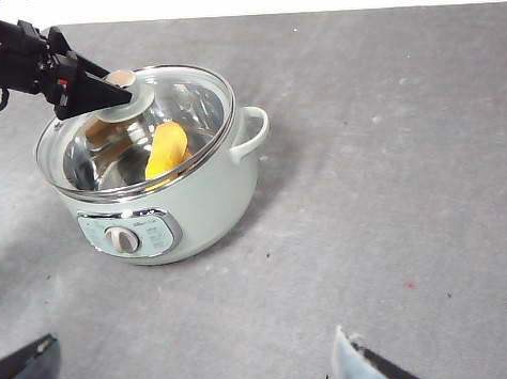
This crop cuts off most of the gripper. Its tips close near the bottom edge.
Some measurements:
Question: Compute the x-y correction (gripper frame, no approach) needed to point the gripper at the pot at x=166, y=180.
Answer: It's 4.0 centimeters left and 3.5 centimeters down in the gripper's frame.

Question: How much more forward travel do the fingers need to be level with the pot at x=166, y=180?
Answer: I'd say 37.6 centimeters.

